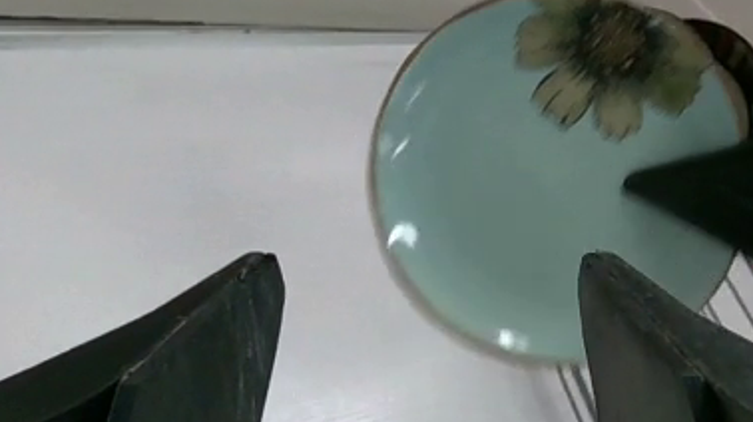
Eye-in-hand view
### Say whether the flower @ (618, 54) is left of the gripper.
no

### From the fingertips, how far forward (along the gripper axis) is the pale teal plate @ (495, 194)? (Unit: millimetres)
170 mm

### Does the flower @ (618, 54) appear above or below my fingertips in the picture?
above

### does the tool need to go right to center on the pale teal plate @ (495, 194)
yes

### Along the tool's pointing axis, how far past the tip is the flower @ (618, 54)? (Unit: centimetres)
22.5 cm

